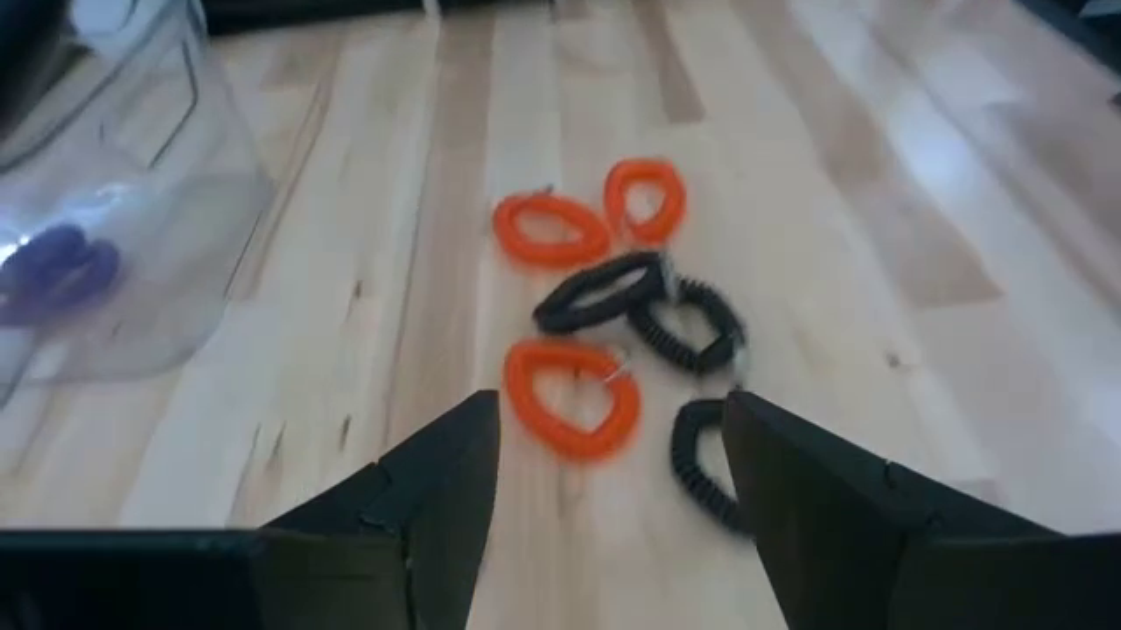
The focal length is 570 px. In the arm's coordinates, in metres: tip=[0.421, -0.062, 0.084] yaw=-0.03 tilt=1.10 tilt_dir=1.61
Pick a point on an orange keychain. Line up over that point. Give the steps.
Orange keychain: pixel (535, 356)
Going straight down, the gripper lands at: (640, 587)
Error right in the picture ≈ -0.036 m
Error up in the picture ≈ 0.088 m
Picture right, in the arm's axes = (cos(yaw), sin(yaw)) = (cos(-0.03), sin(-0.03)) = (1.000, -0.030)
Picture up, in the arm's axes = (-sin(yaw), cos(yaw)) = (0.030, 1.000)
Move = error right × picture right + error up × picture up = -0.036 × (1.000, -0.030) + 0.088 × (0.030, 1.000) = (-0.033, 0.089) m
Goal = tip + move = (0.421, -0.062) + (-0.033, 0.089) = (0.388, 0.027) m
Distance to move = √((-0.033)² + 0.089²) = 0.095 m
Lined up already (within 0.02 m)? 0.095 ≥ 0.02, so no
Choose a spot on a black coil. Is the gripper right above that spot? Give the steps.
Black coil: pixel (697, 419)
Going straight down, the gripper lands at: (640, 587)
Error right in the picture ≈ 0.026 m
Error up in the picture ≈ 0.054 m
Picture right, in the arm's axes = (cos(yaw), sin(yaw)) = (cos(-0.03), sin(-0.03)) = (1.000, -0.030)
Picture up, in the arm's axes = (-sin(yaw), cos(yaw)) = (0.030, 1.000)
Move = error right × picture right + error up × picture up = 0.026 × (1.000, -0.030) + 0.054 × (0.030, 1.000) = (0.028, 0.053) m
Goal = tip + move = (0.421, -0.062) + (0.028, 0.053) = (0.449, -0.009) m
Distance to move = √(0.028² + 0.053²) = 0.060 m
Lined up (within 0.02 m)? 0.060 ≥ 0.02, so no
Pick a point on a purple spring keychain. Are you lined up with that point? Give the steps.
Purple spring keychain: pixel (60, 270)
Going straight down, the gripper lands at: (640, 587)
Error right in the picture ≈ -0.285 m
Error up in the picture ≈ 0.157 m
Picture right, in the arm's axes = (cos(yaw), sin(yaw)) = (cos(-0.03), sin(-0.03)) = (1.000, -0.030)
Picture up, in the arm's axes = (-sin(yaw), cos(yaw)) = (0.030, 1.000)
Move = error right × picture right + error up × picture up = -0.285 × (1.000, -0.030) + 0.157 × (0.030, 1.000) = (-0.280, 0.166) m
Goal = tip + move = (0.421, -0.062) + (-0.280, 0.166) = (0.141, 0.104) m
Distance to move = √((-0.280)² + 0.166²) = 0.326 m
Lined up (within 0.02 m)? 0.326 ≥ 0.02, so no
